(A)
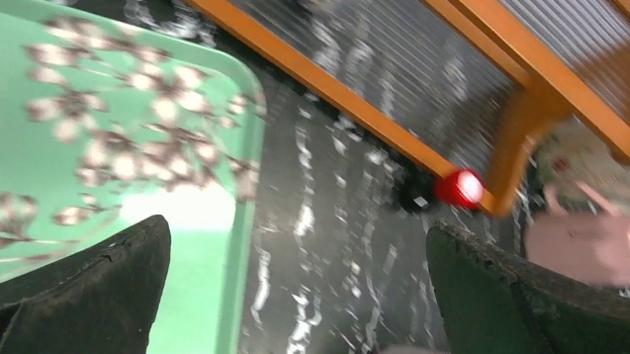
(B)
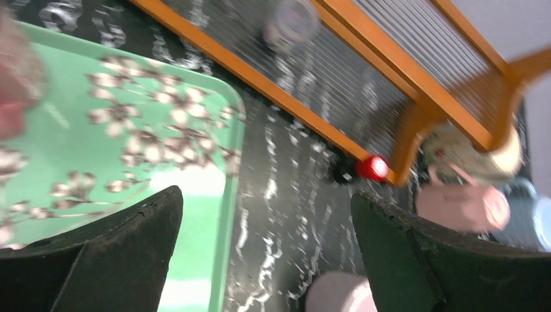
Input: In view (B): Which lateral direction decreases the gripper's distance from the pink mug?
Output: Right.
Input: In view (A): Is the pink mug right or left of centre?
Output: Right.
